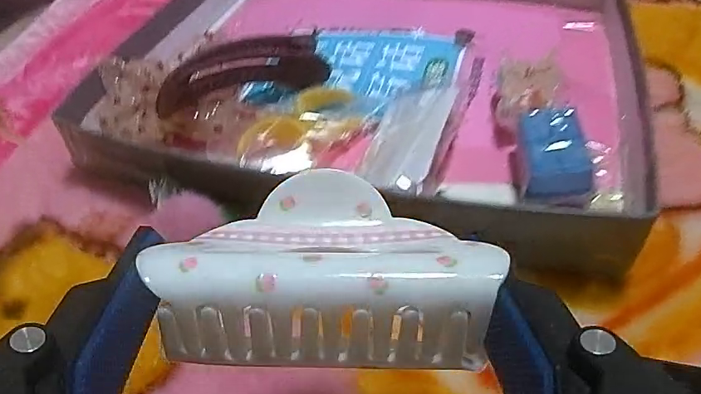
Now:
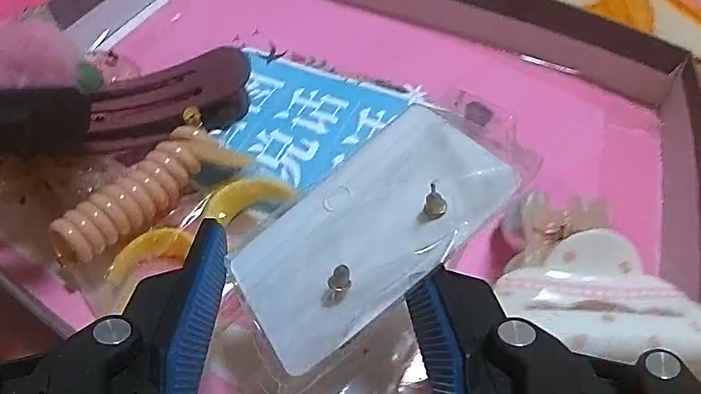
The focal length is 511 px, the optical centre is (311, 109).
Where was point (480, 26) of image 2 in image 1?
out of view
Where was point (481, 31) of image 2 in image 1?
out of view
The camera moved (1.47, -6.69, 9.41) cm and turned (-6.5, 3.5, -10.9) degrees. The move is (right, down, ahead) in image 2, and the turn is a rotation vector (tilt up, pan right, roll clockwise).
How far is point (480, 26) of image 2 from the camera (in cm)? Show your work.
Match in image 1: out of view, so can't triangulate
Depth ≈ 25.3 cm
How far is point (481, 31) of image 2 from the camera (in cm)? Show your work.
Match in image 1: out of view, so can't triangulate
Depth ≈ 25.4 cm
